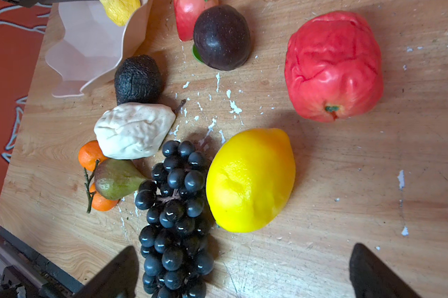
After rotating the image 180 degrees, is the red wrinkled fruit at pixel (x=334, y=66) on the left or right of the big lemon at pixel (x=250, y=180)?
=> Left
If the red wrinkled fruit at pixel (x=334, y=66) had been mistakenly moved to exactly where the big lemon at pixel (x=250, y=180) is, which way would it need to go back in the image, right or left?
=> Right
